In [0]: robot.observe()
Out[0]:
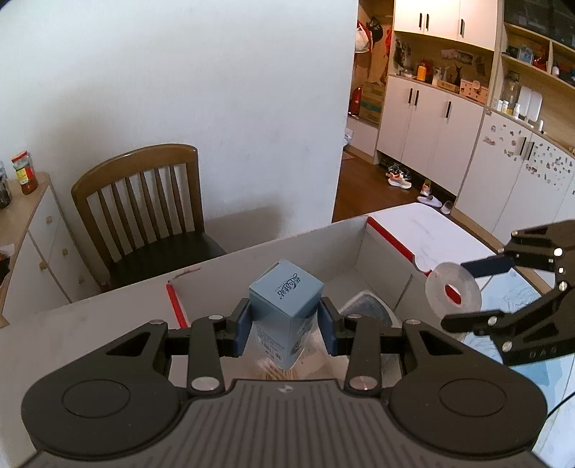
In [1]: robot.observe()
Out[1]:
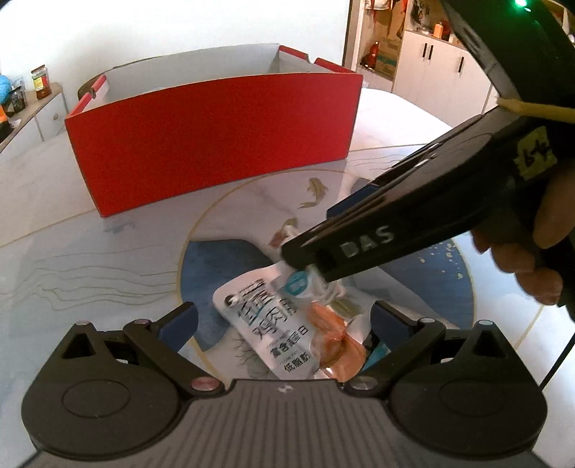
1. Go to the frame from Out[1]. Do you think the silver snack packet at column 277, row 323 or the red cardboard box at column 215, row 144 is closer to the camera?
The silver snack packet is nearer the lens.
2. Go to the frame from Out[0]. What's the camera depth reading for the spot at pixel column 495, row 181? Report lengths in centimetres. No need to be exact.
149 cm.
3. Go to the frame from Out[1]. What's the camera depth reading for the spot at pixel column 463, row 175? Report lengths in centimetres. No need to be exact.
The camera is 7 cm from the spot at pixel column 463, row 175.
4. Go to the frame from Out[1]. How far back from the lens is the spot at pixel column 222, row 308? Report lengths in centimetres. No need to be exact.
Looks like 16 cm.
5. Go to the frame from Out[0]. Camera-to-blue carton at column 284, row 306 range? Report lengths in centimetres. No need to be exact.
Its depth is about 12 cm.
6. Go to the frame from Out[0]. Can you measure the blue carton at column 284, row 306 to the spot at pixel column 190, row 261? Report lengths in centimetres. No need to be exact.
About 82 cm apart.
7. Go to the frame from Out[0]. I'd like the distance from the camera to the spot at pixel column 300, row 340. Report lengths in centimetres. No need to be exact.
15 cm, roughly.
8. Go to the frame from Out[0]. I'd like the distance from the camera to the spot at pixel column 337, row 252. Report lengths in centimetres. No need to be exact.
37 cm, roughly.
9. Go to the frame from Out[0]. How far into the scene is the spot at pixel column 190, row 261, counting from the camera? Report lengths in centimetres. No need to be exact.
88 cm from the camera.
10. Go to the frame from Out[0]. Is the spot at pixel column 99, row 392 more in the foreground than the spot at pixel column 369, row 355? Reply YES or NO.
YES
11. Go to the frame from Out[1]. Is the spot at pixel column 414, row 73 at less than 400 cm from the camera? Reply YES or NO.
YES
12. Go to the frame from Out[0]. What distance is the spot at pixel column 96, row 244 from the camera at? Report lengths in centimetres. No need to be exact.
Maybe 76 cm.
